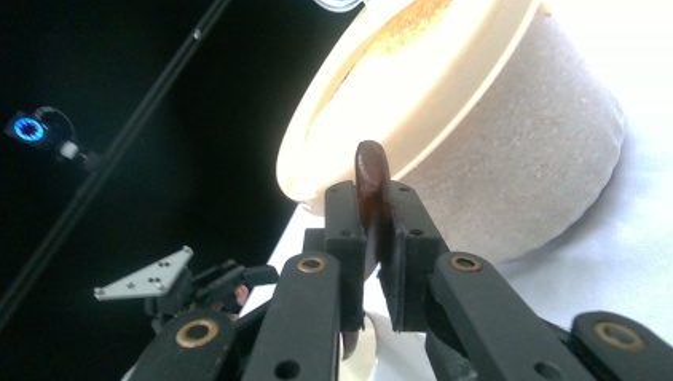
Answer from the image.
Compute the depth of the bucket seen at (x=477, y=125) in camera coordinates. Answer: 0.151 m
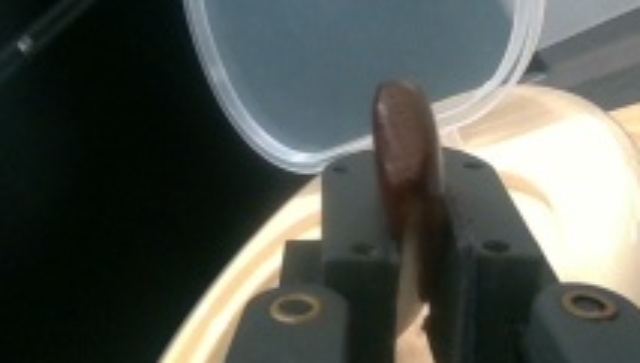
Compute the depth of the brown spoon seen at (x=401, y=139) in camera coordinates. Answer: 0.088 m
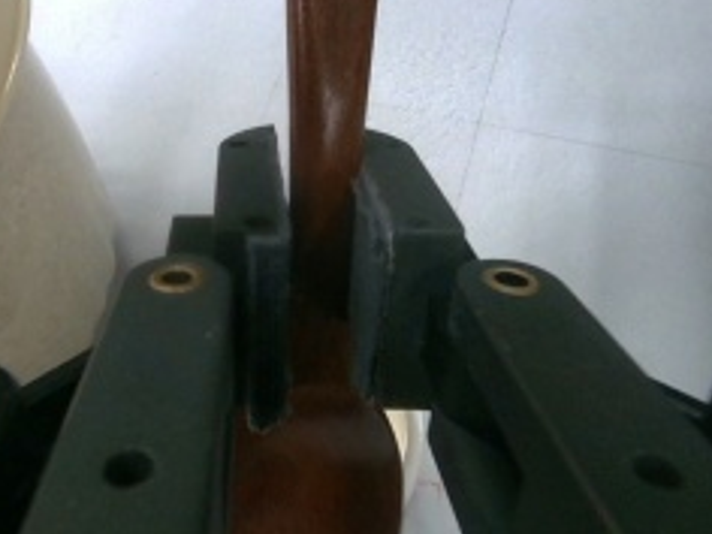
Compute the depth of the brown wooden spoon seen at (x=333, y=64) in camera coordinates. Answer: 0.096 m
